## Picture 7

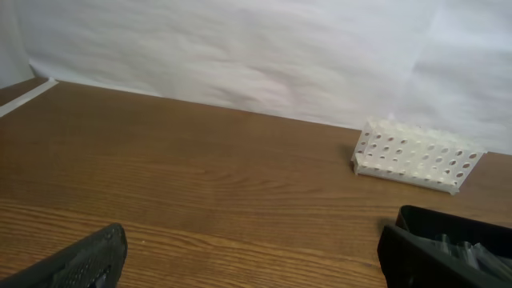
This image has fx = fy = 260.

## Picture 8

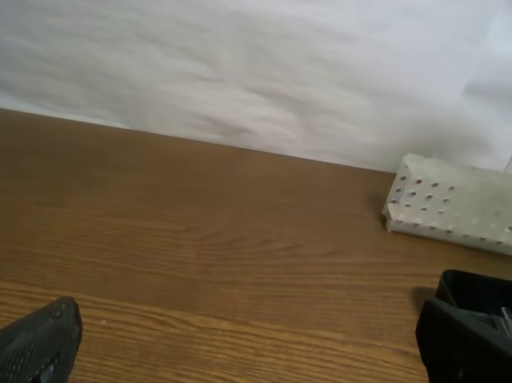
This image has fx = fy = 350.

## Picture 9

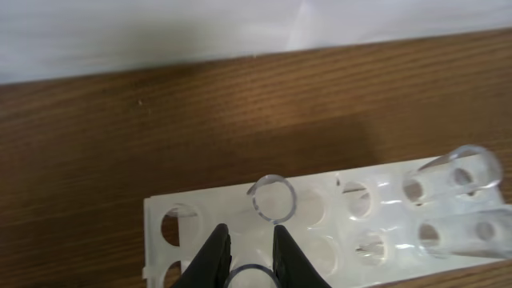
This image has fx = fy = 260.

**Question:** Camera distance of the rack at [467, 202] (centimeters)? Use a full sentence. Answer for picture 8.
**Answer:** Seen from the camera, the rack at [467, 202] lies at a depth of 45.6 cm.

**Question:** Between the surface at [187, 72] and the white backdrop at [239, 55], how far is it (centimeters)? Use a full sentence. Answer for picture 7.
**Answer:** A string stretched from the white backdrop at [239, 55] to the surface at [187, 72] would measure 12.5 cm.

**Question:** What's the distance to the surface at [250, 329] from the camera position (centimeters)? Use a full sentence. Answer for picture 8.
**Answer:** The camera is separated from the surface at [250, 329] by 30.1 cm.

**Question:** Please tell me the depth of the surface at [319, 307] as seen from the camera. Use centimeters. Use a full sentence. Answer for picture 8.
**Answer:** Relative to the camera, the surface at [319, 307] sits at a depth of 33.4 cm.

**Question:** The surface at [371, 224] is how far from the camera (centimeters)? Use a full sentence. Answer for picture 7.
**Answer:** The surface at [371, 224] has a depth from the camera of 36.0 cm.

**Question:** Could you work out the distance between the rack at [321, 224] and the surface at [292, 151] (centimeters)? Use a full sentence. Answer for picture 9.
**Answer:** The distance from the rack at [321, 224] to the surface at [292, 151] is 10.5 cm.

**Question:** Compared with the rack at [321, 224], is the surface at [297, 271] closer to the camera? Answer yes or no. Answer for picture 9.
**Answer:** Yes.

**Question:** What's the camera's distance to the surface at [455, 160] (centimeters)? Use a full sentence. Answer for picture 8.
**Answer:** Looking through the camera, the surface at [455, 160] is about 62.3 cm away.

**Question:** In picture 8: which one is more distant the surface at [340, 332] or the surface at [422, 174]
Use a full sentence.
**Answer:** Of the surface at [340, 332] and the surface at [422, 174], the more distant from the viewpoint is the surface at [422, 174].

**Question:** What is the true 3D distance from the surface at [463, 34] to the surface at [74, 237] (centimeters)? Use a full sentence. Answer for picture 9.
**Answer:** Measured point to point, the surface at [463, 34] and the surface at [74, 237] are 43.2 cm apart.

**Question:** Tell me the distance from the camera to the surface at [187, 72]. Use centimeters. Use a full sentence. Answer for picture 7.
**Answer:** From where the picture was taken, the surface at [187, 72] is about 58.6 cm away.

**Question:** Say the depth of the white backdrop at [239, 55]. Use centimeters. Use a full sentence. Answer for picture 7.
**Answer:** From the look of it, the white backdrop at [239, 55] is 56.2 cm from the camera.

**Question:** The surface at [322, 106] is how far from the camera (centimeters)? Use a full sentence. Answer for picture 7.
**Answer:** In camera coordinates, the surface at [322, 106] has a depth of 61.1 cm.

